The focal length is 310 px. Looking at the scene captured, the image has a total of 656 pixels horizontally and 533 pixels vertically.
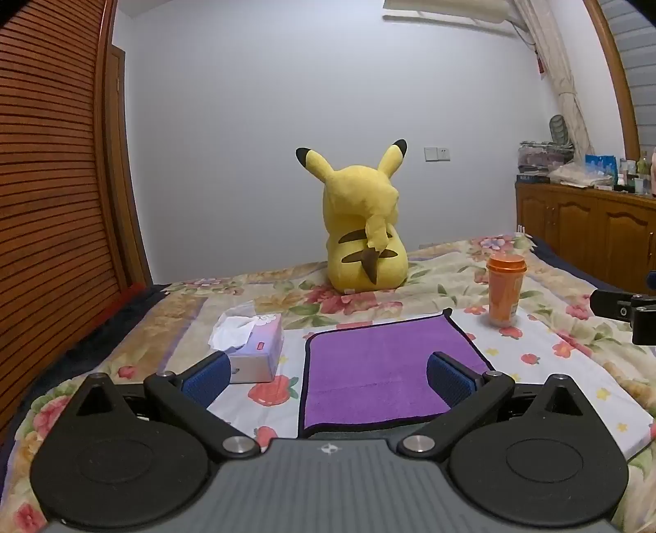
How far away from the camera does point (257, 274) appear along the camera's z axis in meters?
1.109

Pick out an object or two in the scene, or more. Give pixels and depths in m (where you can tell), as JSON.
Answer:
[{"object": "flowered bed sheet", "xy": [604, 345]}, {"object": "slatted wardrobe", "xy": [49, 205]}, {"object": "purple towel", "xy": [377, 369], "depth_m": 0.460}, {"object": "tissue box", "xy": [254, 349], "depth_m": 0.459}]

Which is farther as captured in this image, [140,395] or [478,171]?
[478,171]

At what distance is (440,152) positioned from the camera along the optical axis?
1.680 m

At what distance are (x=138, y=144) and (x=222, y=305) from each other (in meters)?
1.516

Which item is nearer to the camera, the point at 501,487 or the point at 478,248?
the point at 501,487

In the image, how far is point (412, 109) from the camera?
159.1cm

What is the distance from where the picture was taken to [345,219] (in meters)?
0.822

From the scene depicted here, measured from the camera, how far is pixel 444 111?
159.4cm

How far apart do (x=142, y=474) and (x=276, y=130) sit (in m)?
1.835

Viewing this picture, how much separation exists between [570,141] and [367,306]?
1890mm

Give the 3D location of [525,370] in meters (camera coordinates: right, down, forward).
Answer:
(0.301, 0.135, 0.391)

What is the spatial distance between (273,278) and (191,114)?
129.5cm

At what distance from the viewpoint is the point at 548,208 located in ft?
4.725

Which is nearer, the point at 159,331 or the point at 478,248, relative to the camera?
the point at 159,331

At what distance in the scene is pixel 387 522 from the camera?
38 millimetres

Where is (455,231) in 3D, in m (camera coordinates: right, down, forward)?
(0.806, -0.342, 1.848)

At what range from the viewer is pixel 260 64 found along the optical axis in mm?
1450
